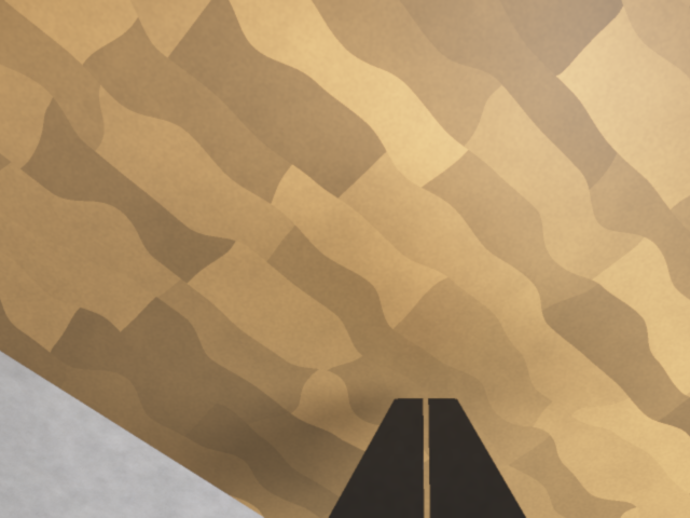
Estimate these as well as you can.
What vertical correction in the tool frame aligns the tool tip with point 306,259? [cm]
Jog 2.8 centimetres up.
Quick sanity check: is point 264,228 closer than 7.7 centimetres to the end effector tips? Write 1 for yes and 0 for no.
1
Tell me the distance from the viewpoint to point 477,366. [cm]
It's 12.9 centimetres away.
